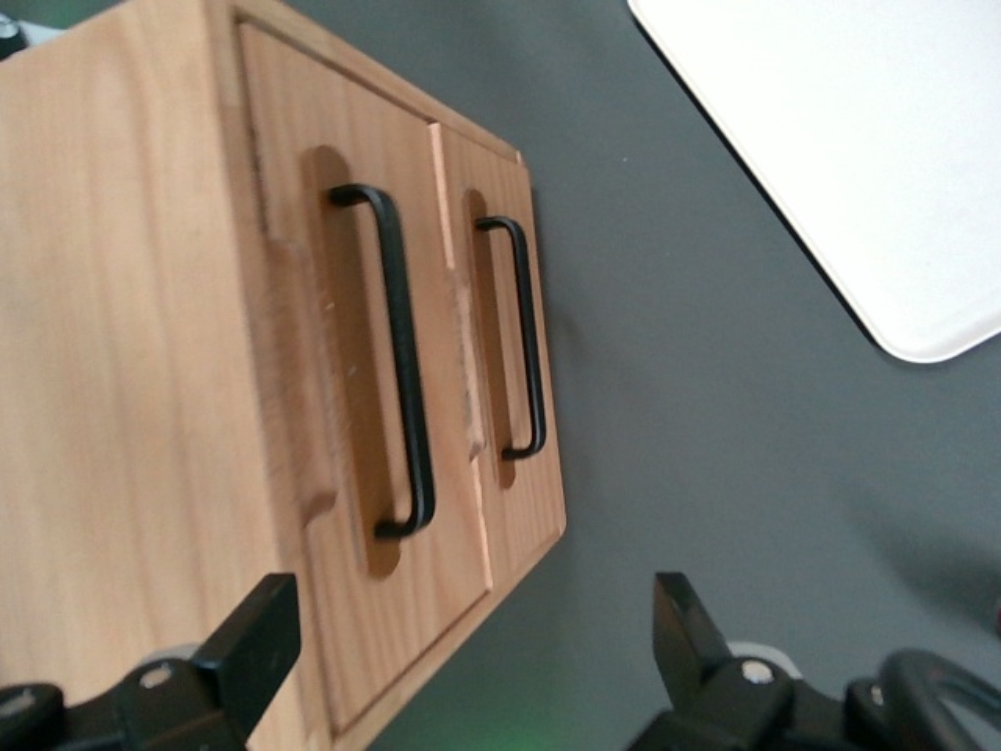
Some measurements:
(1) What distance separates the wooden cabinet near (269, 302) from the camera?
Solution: about 24.7 centimeters
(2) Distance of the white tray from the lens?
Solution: about 42.0 centimeters
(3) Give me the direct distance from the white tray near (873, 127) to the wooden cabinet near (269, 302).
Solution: about 42.1 centimeters
